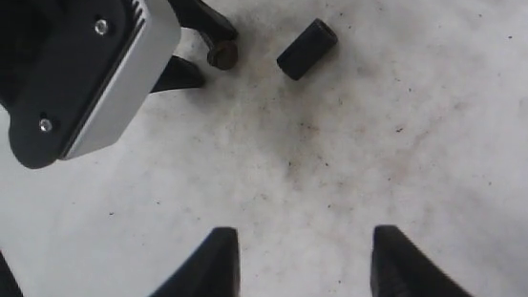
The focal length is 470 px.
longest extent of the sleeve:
3.6 cm
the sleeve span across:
1.8 cm
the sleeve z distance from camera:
26.2 cm
